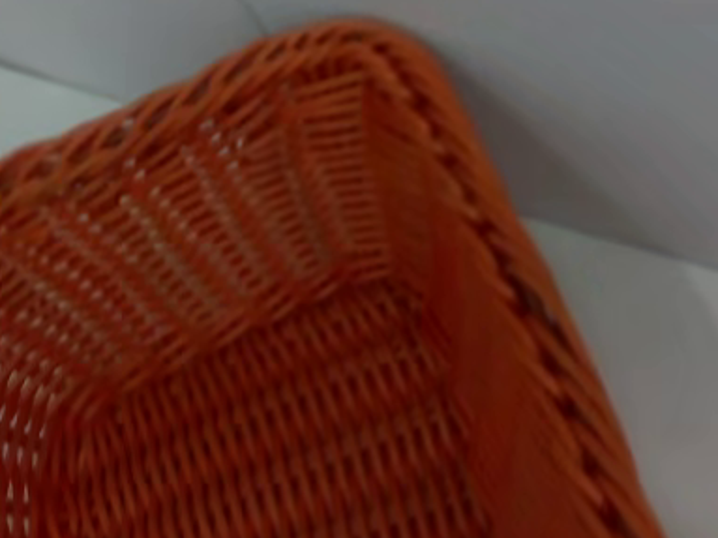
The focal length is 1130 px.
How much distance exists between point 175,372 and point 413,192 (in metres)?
0.118

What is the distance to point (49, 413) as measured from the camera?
1.313 ft

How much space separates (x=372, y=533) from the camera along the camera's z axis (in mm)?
357

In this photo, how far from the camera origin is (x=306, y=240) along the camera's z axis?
383 millimetres

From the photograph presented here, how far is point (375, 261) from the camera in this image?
1.281ft

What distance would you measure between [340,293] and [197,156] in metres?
0.079

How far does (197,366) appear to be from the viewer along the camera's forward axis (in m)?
0.401

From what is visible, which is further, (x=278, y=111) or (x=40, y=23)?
(x=40, y=23)

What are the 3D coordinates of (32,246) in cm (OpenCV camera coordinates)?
(-10.2, -0.7, 35.8)

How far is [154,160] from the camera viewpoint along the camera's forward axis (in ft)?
1.124

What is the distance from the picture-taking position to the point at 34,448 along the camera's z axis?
0.395m

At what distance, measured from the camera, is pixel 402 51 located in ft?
1.042

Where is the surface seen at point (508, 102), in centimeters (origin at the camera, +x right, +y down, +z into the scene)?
(4.5, -5.0, 33.8)

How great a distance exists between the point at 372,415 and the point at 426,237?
63mm

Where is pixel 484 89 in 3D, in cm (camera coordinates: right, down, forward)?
(3.8, -5.4, 33.7)

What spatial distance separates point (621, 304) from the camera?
38.0cm

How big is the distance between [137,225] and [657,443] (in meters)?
0.176

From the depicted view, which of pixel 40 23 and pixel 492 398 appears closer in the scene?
pixel 492 398

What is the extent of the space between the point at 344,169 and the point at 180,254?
6.2 cm

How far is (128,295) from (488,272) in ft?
0.482
